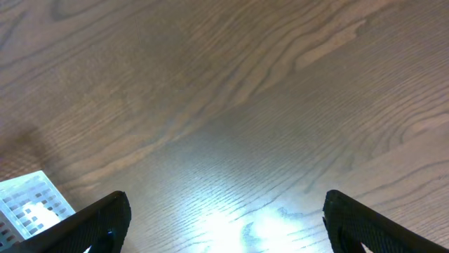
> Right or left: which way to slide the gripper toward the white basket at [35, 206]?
Left
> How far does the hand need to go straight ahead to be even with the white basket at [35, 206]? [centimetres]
Approximately 18 cm
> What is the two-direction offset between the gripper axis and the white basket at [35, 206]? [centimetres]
Left by 27 cm, down by 17 cm
